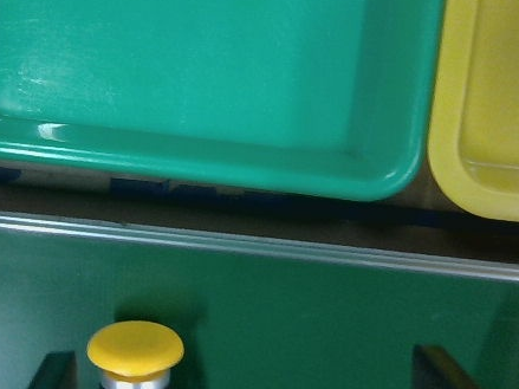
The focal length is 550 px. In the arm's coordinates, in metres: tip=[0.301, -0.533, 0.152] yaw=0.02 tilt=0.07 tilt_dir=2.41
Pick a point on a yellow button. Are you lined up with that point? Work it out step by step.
Yellow button: pixel (133, 350)
Where the gripper would land: (237, 287)
Offset right in the image: about -0.042 m
Offset up in the image: about -0.020 m
Image right, in the arm's axes = (cos(yaw), sin(yaw)) = (cos(0.02), sin(0.02)) = (1.000, 0.020)
Image up, in the arm's axes = (-sin(yaw), cos(yaw)) = (-0.020, 1.000)
Move = offset right * image right + offset up * image up = -0.042 * (1.000, 0.020) + (-0.020) * (-0.020, 1.000) = (-0.042, -0.021) m
Target = tip + move = (0.301, -0.533) + (-0.042, -0.021) = (0.259, -0.554) m
Distance to move = sqrt((-0.042)^2 + (-0.021)^2) = 0.047 m
Lined up (within 0.02 m)? 0.047 >= 0.02, so no
